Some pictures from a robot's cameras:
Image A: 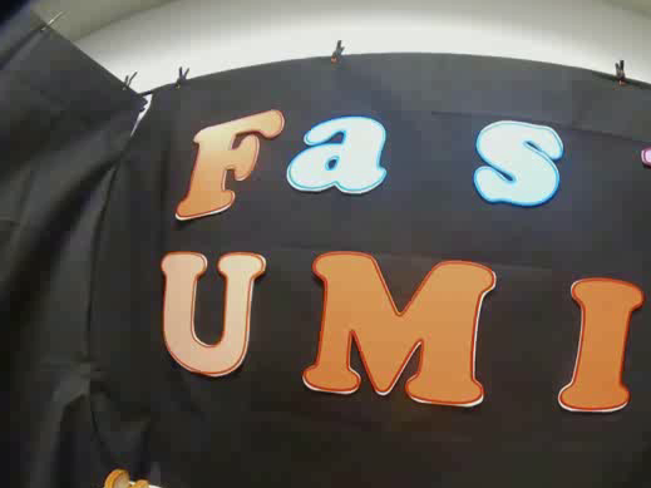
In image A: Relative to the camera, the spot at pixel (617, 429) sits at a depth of 58.9 centimeters.
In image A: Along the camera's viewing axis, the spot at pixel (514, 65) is 92.7 centimeters out.
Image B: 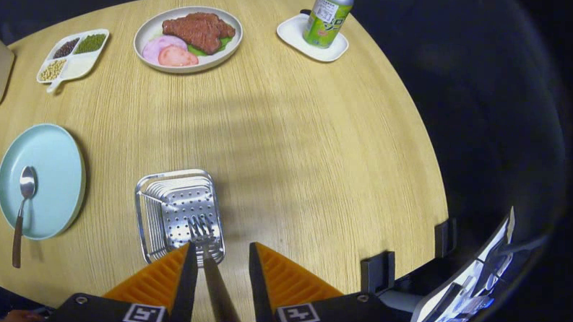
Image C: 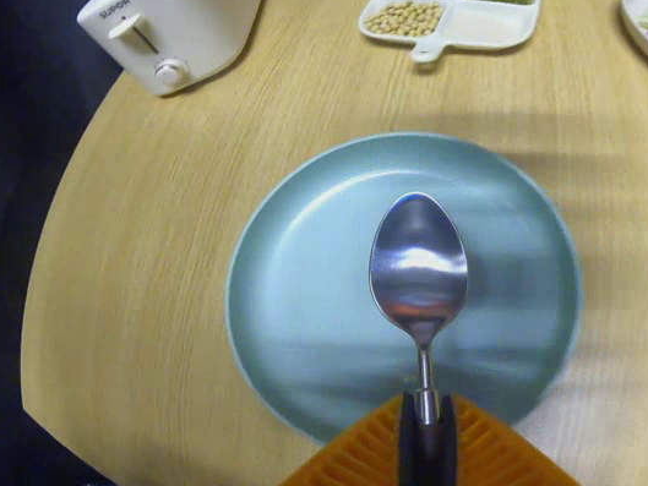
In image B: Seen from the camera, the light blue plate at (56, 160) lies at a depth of 23.9 centimeters.
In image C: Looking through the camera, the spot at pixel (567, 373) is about 18.9 centimeters away.
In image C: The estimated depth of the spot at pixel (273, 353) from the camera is 24.8 centimeters.
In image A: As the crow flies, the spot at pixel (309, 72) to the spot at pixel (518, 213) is 73.2 centimeters.
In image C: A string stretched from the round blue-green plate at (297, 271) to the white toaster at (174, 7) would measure 29.0 centimeters.
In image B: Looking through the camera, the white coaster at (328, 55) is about 42.7 centimeters away.
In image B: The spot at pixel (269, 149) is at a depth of 34.0 centimeters.
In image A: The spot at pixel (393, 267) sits 82.5 centimeters from the camera.
